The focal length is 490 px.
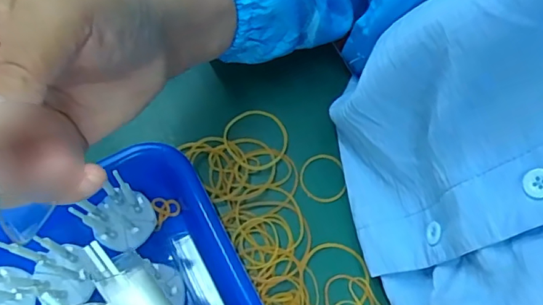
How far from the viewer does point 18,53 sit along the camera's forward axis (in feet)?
0.564

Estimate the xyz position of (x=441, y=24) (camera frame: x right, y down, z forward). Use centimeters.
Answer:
(7.2, -5.4, 20.6)

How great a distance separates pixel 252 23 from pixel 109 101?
10.2 centimetres

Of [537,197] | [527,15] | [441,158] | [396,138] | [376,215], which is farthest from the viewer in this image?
[376,215]

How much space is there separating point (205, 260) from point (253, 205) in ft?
0.156

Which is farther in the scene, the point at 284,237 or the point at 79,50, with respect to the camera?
the point at 284,237

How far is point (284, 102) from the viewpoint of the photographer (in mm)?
369

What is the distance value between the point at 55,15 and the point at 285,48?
16.8 centimetres

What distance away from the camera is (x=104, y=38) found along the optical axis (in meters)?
0.196

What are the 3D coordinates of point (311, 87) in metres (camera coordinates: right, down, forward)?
(0.030, -0.049, 0.367)

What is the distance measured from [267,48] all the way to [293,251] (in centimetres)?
13.2

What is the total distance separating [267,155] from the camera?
341 millimetres

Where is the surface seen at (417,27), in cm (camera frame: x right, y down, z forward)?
(6.7, -5.7, 22.4)

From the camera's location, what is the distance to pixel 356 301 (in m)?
0.307

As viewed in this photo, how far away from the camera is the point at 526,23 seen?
185 millimetres

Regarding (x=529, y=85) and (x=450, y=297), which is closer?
(x=529, y=85)

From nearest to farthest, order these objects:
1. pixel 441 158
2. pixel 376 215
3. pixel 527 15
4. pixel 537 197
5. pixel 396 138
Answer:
pixel 527 15, pixel 537 197, pixel 441 158, pixel 396 138, pixel 376 215

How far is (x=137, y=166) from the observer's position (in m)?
0.320

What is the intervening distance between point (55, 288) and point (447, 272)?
22.6 cm

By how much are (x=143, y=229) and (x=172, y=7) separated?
14.4cm

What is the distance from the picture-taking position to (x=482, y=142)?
0.220m

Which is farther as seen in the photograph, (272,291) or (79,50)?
(272,291)

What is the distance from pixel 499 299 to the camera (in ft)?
0.684
